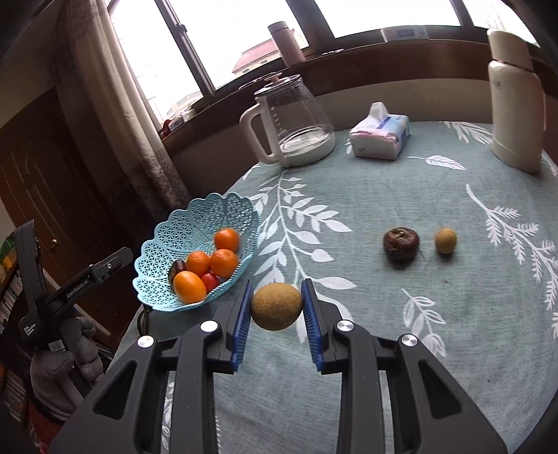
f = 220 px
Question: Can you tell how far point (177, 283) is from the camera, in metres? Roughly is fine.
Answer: Depth: 0.23 m.

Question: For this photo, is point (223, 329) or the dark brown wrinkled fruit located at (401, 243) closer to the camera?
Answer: Closer: point (223, 329)

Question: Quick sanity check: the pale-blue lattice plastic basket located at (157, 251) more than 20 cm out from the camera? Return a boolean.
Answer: True

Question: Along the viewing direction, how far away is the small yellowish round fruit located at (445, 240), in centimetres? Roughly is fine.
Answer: Approximately 17 cm.

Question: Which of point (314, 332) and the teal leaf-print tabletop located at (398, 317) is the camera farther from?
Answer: The teal leaf-print tabletop located at (398, 317) is further away.

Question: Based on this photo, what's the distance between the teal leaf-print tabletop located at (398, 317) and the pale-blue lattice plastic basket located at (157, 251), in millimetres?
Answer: About 359 mm, straight-line.

